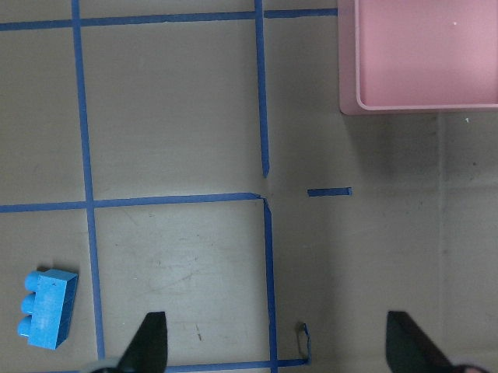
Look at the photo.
Input: How far is the fingertip position from the blue block at (47,308)? Round it. Tell me briefly.
Output: Distance is 42 centimetres.
